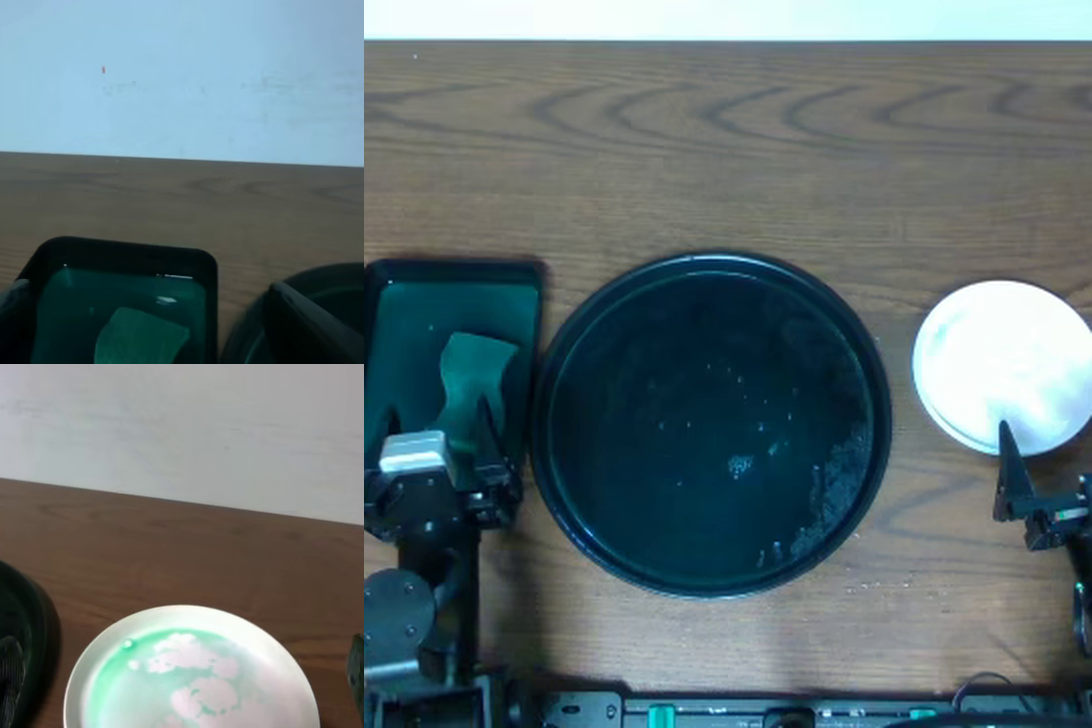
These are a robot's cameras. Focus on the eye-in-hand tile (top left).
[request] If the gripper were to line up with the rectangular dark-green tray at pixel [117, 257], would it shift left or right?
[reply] Left
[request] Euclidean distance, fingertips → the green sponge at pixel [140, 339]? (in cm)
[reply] 19.1 centimetres
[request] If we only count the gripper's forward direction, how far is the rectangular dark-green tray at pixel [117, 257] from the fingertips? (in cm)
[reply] 21.4 centimetres
